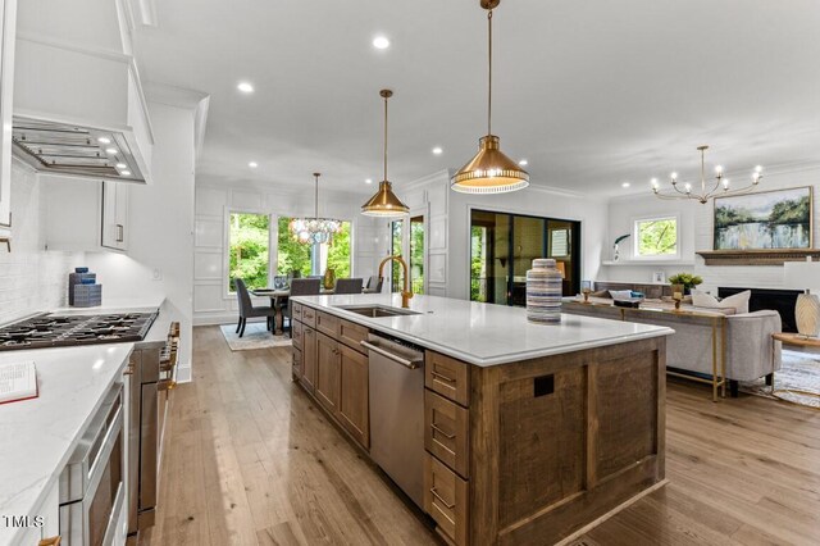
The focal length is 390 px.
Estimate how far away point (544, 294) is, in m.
2.291
